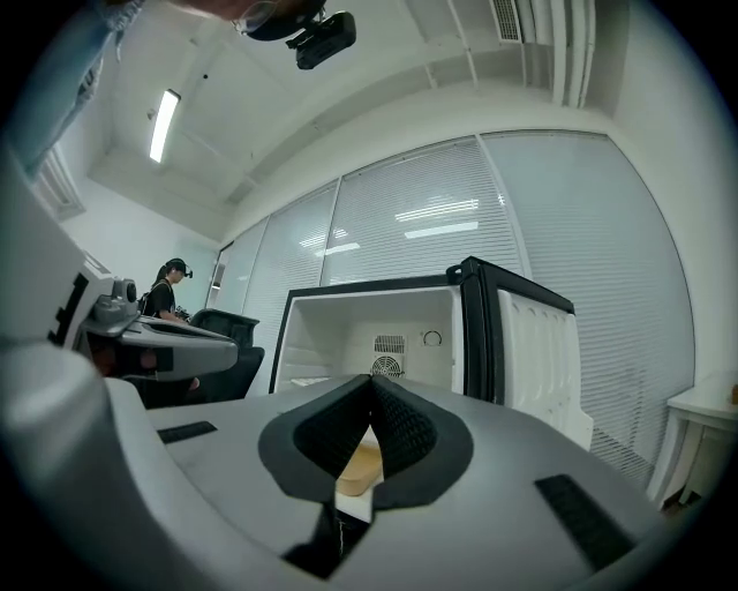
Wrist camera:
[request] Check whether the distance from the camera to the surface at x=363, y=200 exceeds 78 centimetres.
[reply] Yes.
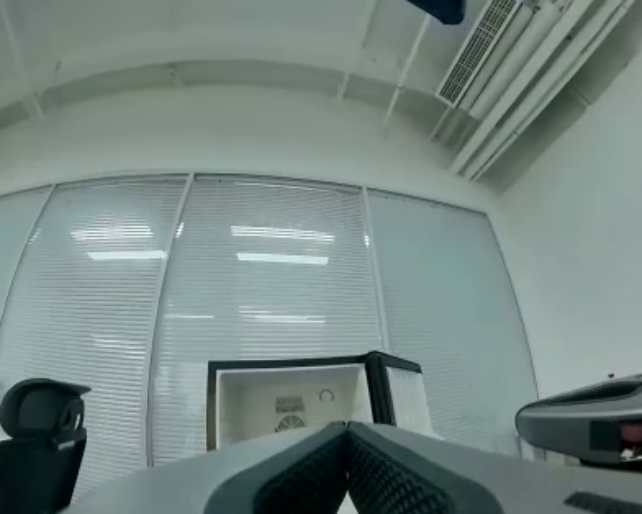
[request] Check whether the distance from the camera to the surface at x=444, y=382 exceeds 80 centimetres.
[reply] Yes.
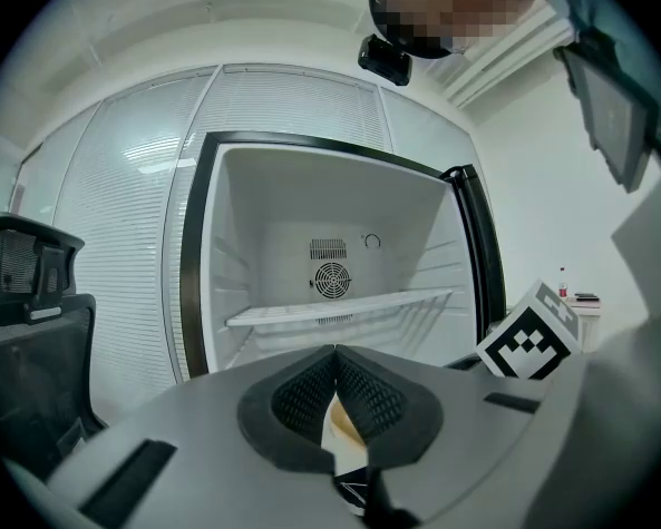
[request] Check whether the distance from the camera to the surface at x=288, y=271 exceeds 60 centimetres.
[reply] No.
